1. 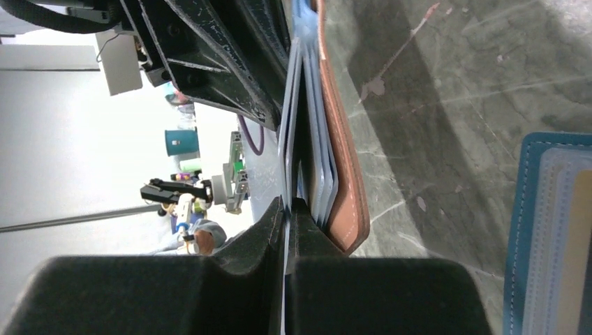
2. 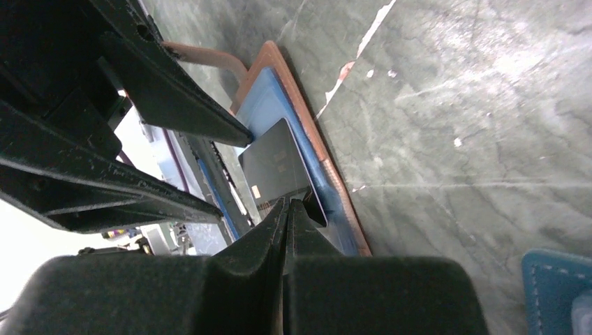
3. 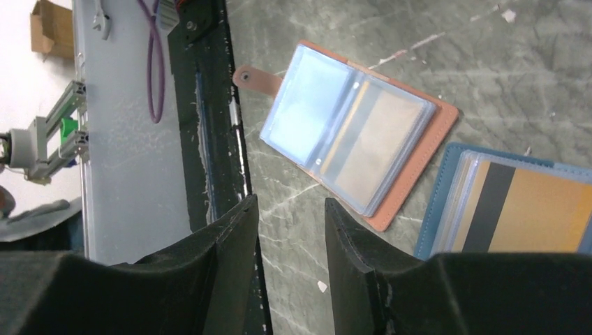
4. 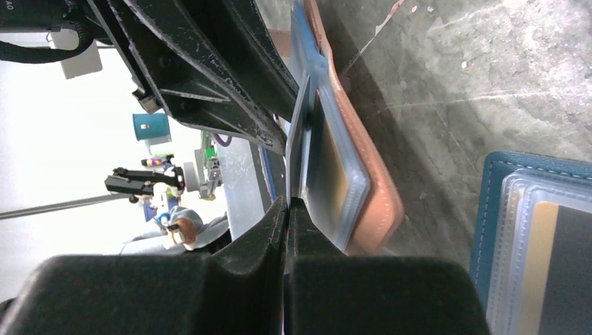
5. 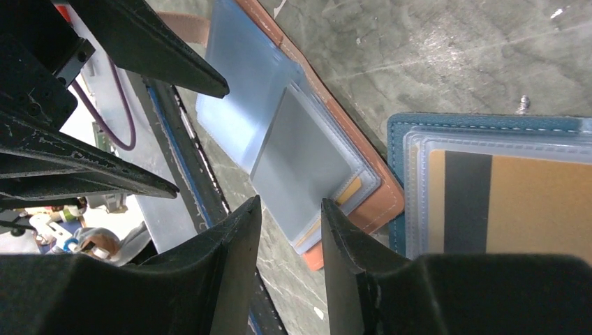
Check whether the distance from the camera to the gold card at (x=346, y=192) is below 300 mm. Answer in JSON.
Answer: {"value": true}
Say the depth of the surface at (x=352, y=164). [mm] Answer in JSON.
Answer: {"value_mm": 133}
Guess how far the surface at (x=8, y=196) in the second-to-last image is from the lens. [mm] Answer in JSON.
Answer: {"value_mm": 2314}
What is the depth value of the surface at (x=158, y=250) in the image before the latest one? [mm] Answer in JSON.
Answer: {"value_mm": 1058}
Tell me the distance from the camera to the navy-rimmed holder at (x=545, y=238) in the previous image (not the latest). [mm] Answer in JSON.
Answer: {"value_mm": 78}
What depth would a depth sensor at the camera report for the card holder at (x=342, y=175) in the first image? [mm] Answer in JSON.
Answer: {"value_mm": 121}
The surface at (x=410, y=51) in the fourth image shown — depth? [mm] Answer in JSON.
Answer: {"value_mm": 133}
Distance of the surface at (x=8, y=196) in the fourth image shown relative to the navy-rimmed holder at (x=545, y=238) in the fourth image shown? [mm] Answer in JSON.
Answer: {"value_mm": 3235}
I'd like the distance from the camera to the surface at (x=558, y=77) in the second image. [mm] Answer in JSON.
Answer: {"value_mm": 61}
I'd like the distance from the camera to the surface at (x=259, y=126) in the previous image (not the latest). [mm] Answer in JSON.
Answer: {"value_mm": 156}
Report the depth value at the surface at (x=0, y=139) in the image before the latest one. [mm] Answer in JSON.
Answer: {"value_mm": 2366}
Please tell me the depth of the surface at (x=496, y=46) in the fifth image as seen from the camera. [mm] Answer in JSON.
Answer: {"value_mm": 88}
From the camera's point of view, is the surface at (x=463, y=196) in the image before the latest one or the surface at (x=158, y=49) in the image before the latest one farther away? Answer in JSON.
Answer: {"value": "surface at (x=158, y=49) in the image before the latest one"}
